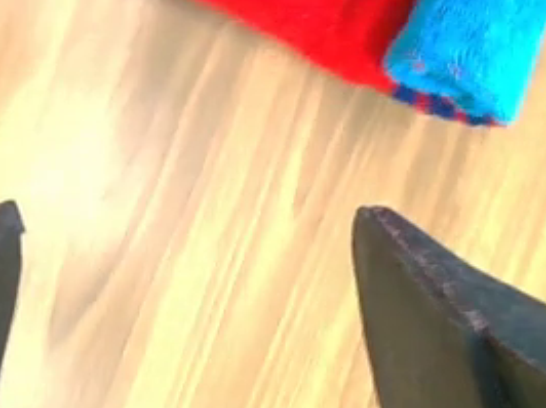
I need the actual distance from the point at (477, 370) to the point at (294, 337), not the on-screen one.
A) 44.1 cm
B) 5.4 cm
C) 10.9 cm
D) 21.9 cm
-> D) 21.9 cm
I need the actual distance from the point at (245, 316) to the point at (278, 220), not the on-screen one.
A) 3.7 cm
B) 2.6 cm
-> A) 3.7 cm
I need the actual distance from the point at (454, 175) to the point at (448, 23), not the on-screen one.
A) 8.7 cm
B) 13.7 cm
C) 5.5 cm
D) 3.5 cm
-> A) 8.7 cm
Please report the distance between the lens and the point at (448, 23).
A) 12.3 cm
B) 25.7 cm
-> B) 25.7 cm
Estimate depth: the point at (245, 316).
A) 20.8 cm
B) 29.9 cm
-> B) 29.9 cm
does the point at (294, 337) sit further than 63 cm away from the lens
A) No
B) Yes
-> A) No
